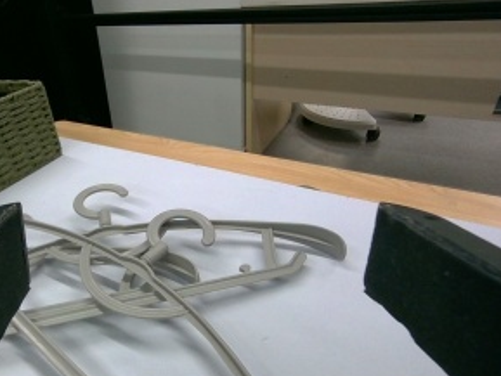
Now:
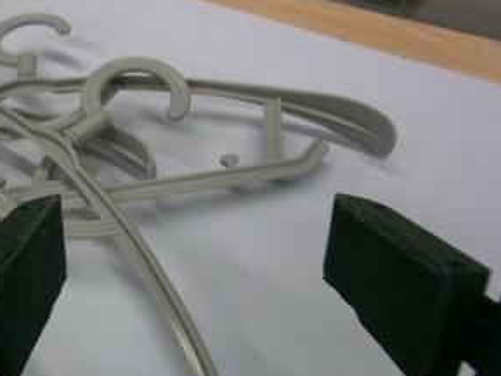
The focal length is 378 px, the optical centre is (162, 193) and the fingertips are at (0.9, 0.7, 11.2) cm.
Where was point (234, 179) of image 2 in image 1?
[249, 279]
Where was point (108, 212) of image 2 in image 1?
[176, 302]
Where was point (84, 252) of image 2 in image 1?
[157, 332]
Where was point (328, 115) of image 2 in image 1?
[303, 236]
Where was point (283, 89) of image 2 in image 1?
[272, 222]
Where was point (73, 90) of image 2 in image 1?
[139, 231]
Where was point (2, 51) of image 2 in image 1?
[86, 209]
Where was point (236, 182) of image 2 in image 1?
[251, 281]
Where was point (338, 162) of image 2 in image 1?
[314, 265]
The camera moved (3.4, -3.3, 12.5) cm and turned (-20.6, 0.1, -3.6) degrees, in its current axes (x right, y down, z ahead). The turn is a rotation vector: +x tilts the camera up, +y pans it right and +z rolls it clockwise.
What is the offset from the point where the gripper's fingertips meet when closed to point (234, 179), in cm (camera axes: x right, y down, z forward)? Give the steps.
In image 1: (249, 279)
Lens distortion: small
Without the rotation = (249, 279) rotated by (20.6, -0.1, 3.6) degrees = (246, 147)
Parallax in y = 147 - 179 = -32 px
Pixels from centre = 147 - 193 = -46 px
Depth = (focal length * move down - pixels from centre * move ahead) / parallax = (378 * (-3.3) - (-46) * 12.5) / (-32) = (-1247.4 - (-575)) / (-32) = -672.4 / (-32) = 21.0 cm
Right of the camera = (x - centre x) * depth / focal length = (234 - 162) * 21.0 / 378 = 4.0 cm
Down from the camera = (y - centre y) * depth / focal length = (179 - 193) * 21.0 / 378 = -0.8 cm
From the fingertips = (right, down, depth) - fingertips = (4.0, -0.8, 21.0) - (0.9, 0.7, 11.2) = (3.1, -1.5, 9.8) cm
Between the fingers? no
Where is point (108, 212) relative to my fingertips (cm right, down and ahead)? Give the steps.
In image 1: (176, 302)
Lens distortion: small
Without the rotation = (176, 302) rotated by (20.6, -0.1, 3.6) degrees = (172, 164)
Parallax in x = 172 - 108 = 64 px
Pixels from centre = 172 - 162 = 10 px
Depth = (focal length * move right - pixels from centre * move ahead) / parallax = (378 * 3.4 - 10 * 12.5) / 64 = (1285.2 - 125) / 64 = 1160.2 / 64 = 18.1 cm
Right of the camera = (x - centre x) * depth / focal length = (108 - 162) * 18.1 / 378 = -2.6 cm
Down from the camera = (y - centre y) * depth / focal length = (212 - 193) * 18.1 / 378 = 0.9 cm
From the fingertips = (right, down, depth) - fingertips = (-2.6, 0.9, 18.1) - (0.9, 0.7, 11.2) = (-3.5, 0.2, 6.9) cm
Between the fingers? no
